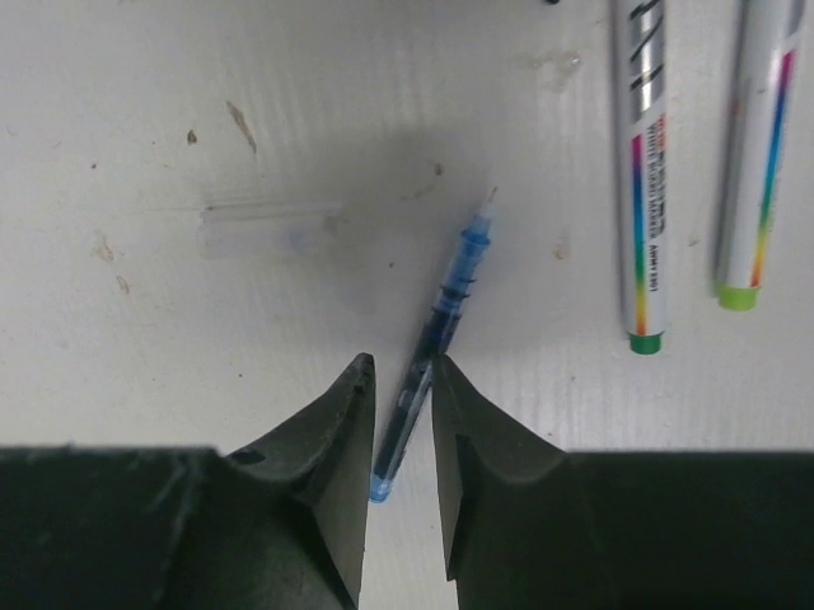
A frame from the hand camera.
How far ahead of the fingertips is the pen located at [441, 323], measured along the gripper's pointing direction, in mm?
roughly 12 mm

Relative to my gripper, is the green cap located at [735, 299] on the left or the right?
right

fingertips to the green cap located at [735, 299], forward component along the tool axis only, in mm?
roughly 6 mm

What's the left-right separation from the fingertips to the pen located at [441, 323], in mm?
right 12 mm

